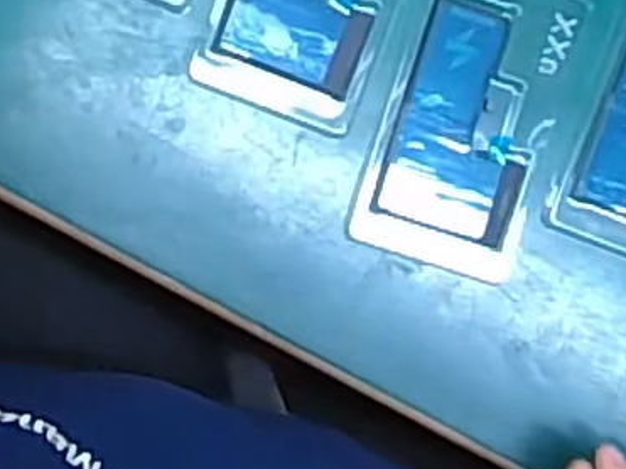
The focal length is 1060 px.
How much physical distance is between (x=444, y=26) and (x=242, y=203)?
0.116 m

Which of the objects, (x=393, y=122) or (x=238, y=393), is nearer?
(x=393, y=122)

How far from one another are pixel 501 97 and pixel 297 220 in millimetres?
103

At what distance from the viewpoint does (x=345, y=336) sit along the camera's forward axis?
472 mm

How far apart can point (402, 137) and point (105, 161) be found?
5.09 inches

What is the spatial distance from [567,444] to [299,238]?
0.496 feet

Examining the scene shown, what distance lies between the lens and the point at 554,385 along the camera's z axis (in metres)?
0.475

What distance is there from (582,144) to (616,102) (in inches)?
0.91

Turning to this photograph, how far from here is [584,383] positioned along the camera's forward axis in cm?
47.6

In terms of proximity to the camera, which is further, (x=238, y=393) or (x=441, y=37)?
(x=238, y=393)

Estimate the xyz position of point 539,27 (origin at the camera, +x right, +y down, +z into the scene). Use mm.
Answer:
(96, -88, 466)

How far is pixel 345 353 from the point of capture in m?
0.472

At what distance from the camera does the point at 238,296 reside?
18.49 inches

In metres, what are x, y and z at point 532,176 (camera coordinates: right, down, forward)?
(0.095, -0.025, 0.469)

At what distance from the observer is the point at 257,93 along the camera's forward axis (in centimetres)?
46.6

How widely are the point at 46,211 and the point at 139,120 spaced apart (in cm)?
5.6

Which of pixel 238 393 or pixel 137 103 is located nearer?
pixel 137 103

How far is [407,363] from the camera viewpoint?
475mm

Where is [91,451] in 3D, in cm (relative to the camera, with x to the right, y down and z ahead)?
(-6.1, 5.9, 28.7)

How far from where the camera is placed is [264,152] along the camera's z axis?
46.8 centimetres

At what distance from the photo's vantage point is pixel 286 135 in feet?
1.535
